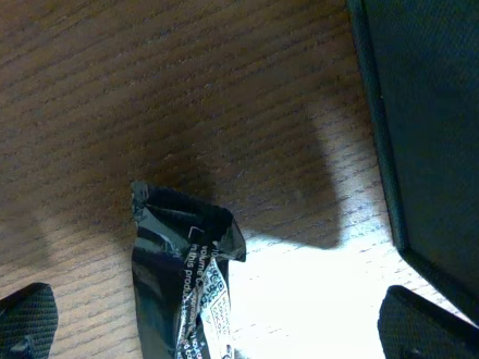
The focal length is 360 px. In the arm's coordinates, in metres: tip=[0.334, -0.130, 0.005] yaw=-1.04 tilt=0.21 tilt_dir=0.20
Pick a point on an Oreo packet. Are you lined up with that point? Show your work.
Oreo packet: at (188, 242)
Spot straight below the gripper: (211, 304)
Offset right in the image ≈ -0.006 m
Offset up in the image ≈ 0.021 m
Image right, in the arm's axes = (cos(yaw), sin(yaw)) = (cos(-1.04), sin(-1.04)) = (0.506, -0.862)
Image up, in the arm's axes = (-sin(yaw), cos(yaw)) = (0.862, 0.506)
Move = offset right × image right + offset up × image up = -0.006 × (0.506, -0.862) + 0.021 × (0.862, 0.506) = (0.015, 0.016) m
Goal = tip + move = (0.334, -0.130) + (0.015, 0.016) = (0.349, -0.114) m
Distance to move = √(0.015² + 0.016²) = 0.022 m
Lined up (within 0.02 m)? 0.022 ≥ 0.02, so no
